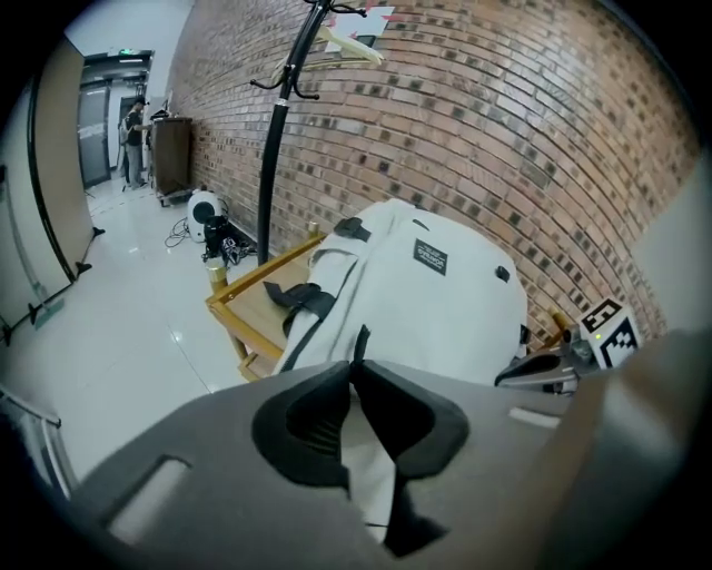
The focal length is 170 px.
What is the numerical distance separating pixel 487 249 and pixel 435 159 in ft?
1.56

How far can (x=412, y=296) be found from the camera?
0.15 meters

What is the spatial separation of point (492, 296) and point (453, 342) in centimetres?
10.7

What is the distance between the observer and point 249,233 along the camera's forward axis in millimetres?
1208

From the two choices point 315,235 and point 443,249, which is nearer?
point 443,249

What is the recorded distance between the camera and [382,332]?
0.13 m

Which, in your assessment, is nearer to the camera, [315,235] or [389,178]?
[315,235]

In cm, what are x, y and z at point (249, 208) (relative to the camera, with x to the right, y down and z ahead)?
(-80.3, -55.1, 108.5)

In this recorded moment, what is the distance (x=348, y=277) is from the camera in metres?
0.18

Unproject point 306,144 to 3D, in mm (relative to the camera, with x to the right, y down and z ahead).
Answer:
(-250, -691, 686)

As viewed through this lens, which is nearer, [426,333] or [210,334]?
[426,333]

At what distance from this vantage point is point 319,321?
14.6 cm

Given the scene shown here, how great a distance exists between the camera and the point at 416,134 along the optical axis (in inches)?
19.06

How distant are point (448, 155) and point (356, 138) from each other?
381 mm

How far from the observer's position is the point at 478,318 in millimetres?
168

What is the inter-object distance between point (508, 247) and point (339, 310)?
28.21 inches

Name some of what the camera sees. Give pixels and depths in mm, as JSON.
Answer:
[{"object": "dark zipper", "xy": [297, 349], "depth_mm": 128}]

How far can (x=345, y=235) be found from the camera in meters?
0.22
